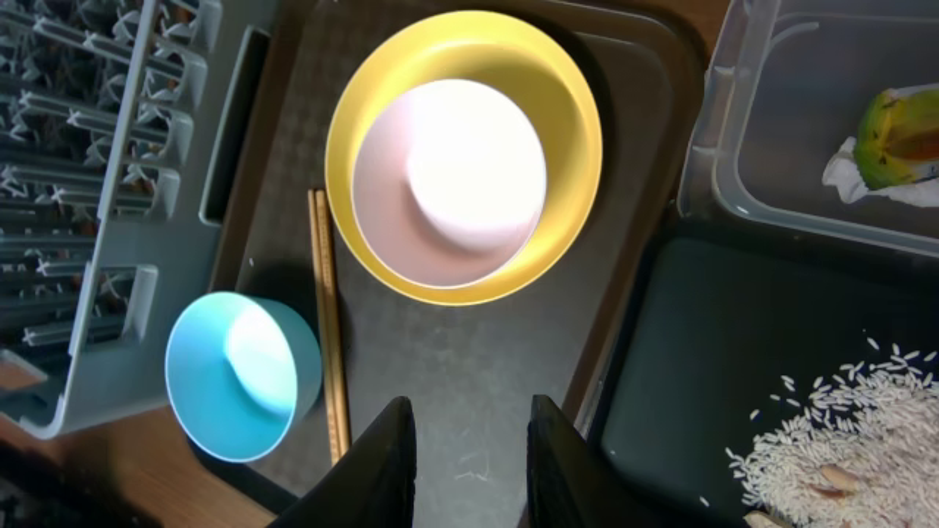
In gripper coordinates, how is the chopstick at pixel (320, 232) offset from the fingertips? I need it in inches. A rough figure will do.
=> left: 4 in / down: 2 in / forward: 10 in
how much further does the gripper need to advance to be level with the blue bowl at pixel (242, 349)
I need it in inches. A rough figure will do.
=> 10 in
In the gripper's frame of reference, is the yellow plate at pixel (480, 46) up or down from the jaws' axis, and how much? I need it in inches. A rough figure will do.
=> up: 3 in
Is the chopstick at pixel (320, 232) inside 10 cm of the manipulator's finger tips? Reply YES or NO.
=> NO
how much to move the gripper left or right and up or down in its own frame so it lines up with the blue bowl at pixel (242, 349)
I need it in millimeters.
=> left: 179 mm / down: 150 mm
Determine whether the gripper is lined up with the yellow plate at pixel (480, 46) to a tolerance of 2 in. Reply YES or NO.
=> NO
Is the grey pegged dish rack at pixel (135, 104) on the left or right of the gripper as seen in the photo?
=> left
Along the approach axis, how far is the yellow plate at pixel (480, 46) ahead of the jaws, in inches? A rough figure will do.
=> 11 in
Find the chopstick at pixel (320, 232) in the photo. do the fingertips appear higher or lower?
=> lower
